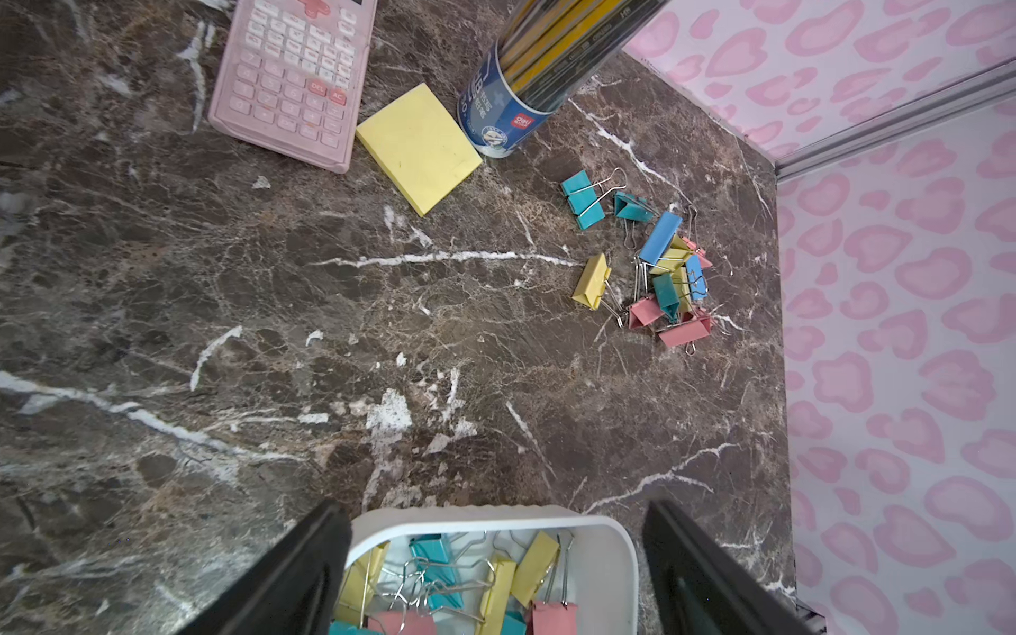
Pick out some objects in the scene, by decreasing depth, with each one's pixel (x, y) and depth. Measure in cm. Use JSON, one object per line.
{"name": "binder clip", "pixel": [696, 282], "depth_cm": 43.9}
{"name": "binder clip", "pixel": [673, 257], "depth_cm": 39.9}
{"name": "binder clip", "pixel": [627, 207], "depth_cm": 39.9}
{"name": "binder clip", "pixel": [643, 312], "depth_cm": 39.8}
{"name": "binder clip", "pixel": [700, 326], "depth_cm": 39.5}
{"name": "binder clip", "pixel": [671, 297], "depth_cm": 39.5}
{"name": "binder clip", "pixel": [661, 238], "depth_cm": 37.2}
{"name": "binder clip", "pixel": [583, 201], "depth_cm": 36.9}
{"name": "binder clip", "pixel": [589, 291], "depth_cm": 35.5}
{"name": "binder clip", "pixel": [538, 559], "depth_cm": 29.5}
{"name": "yellow sticky note pad", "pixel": [414, 139], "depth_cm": 28.7}
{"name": "binder clip", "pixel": [493, 602], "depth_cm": 26.2}
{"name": "binder clip", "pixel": [434, 549], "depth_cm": 24.9}
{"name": "pink calculator", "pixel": [290, 79], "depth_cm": 23.8}
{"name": "binder clip", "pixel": [360, 581], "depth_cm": 22.3}

